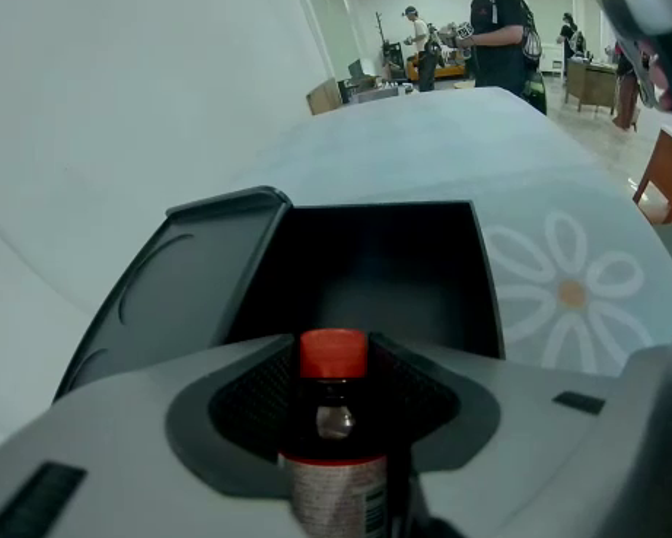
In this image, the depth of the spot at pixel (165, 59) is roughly 311 millimetres.
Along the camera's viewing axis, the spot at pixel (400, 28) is 2686 millimetres out.
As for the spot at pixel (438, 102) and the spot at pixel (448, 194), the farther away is the spot at pixel (438, 102).
